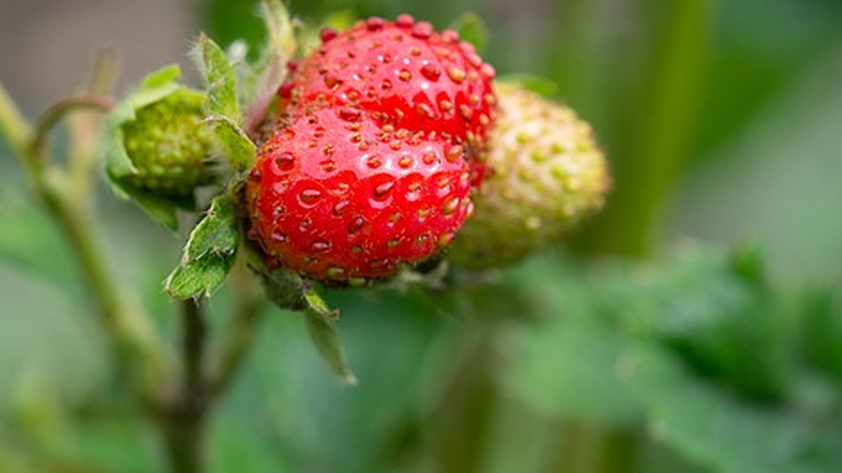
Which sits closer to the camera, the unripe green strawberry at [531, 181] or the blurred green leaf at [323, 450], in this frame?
unripe green strawberry
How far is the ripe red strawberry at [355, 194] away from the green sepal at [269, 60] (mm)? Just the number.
21
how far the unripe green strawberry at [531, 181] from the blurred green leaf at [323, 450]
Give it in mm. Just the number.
106
